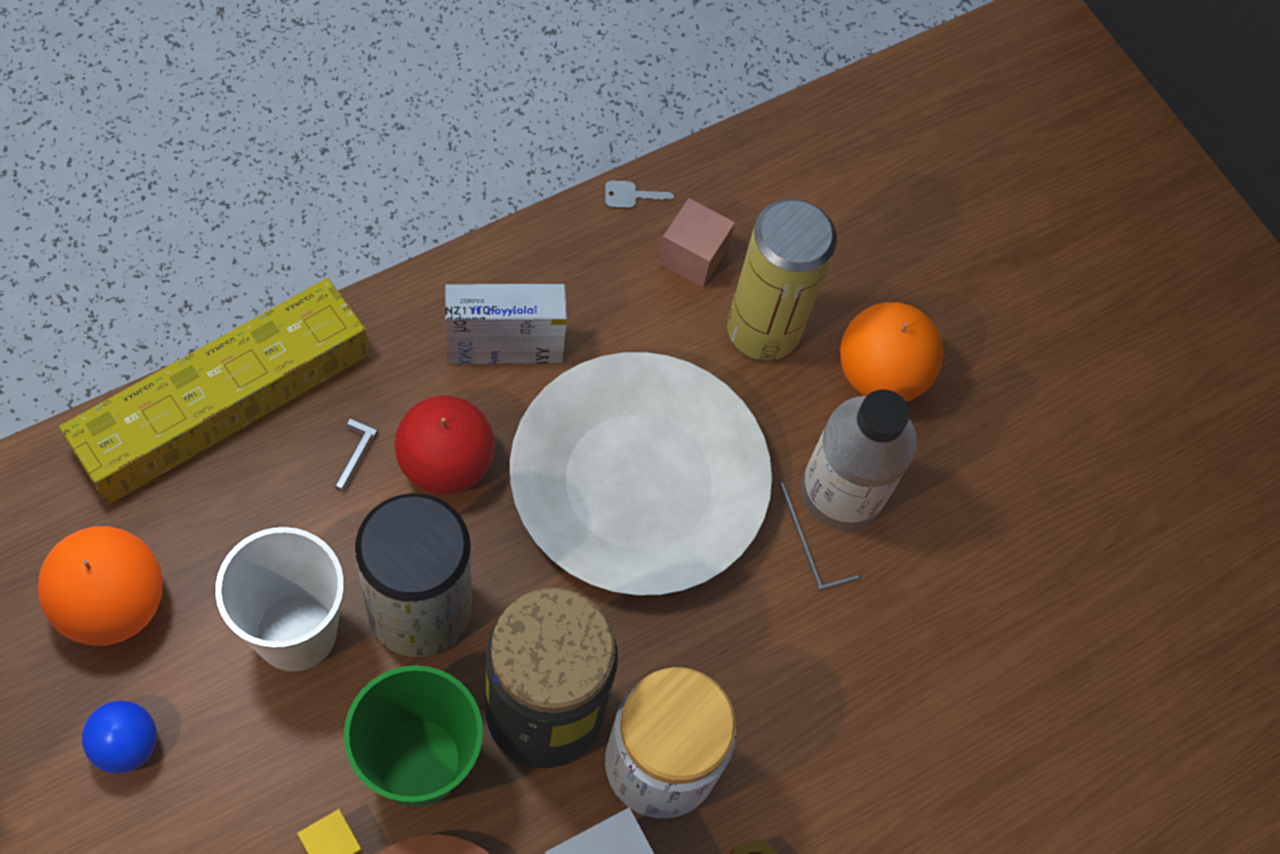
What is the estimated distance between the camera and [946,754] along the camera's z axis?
1.04 m

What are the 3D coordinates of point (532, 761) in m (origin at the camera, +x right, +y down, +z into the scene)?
(-0.065, 0.203, 0.991)

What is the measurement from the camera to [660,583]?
1.05 meters

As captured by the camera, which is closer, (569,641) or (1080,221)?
(569,641)

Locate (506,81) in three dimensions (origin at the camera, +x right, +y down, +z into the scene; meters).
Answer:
(-0.165, -0.426, 2.013)

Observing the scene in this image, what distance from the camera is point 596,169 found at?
1973 millimetres

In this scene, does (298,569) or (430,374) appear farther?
(430,374)

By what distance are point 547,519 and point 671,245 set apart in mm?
217

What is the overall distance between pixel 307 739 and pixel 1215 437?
653 mm

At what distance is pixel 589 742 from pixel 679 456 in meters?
0.21

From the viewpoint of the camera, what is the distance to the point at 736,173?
120.3cm

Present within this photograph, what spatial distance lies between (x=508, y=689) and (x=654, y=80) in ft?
4.22

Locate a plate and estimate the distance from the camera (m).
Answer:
[640, 473], 1.093 m

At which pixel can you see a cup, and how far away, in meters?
(413, 734), 1.008 meters

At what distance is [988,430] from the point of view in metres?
1.13

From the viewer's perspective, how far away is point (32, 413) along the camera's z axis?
1780 millimetres

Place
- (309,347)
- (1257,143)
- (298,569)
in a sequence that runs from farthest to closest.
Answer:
(1257,143) → (309,347) → (298,569)

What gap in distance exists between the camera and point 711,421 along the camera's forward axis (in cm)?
110.5

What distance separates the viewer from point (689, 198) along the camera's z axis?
114.6 centimetres
